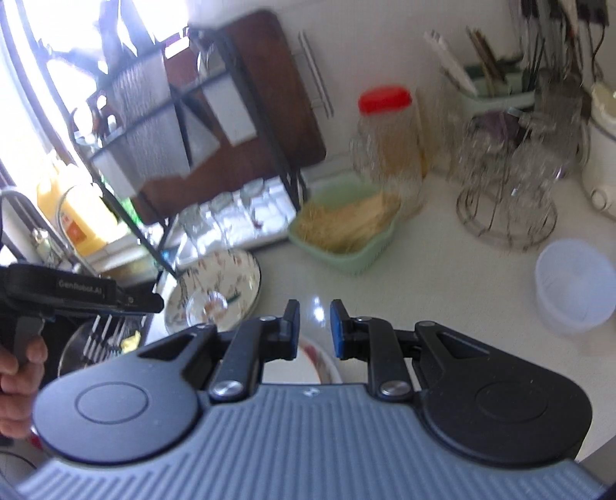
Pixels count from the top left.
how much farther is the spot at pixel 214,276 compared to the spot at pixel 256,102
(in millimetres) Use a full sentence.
The additional distance from the camera to the spot at pixel 214,276, beyond the spot at pixel 256,102, is 119 mm.
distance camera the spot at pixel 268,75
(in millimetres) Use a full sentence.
The spot at pixel 268,75 appears at a camera distance of 403 mm.
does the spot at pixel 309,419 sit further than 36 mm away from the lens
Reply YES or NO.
YES.
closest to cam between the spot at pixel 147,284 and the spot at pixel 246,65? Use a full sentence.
Measured from the camera, the closer of the spot at pixel 147,284 and the spot at pixel 246,65 is the spot at pixel 246,65.
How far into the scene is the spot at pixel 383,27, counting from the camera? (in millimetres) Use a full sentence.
The spot at pixel 383,27 sits 381 mm from the camera.
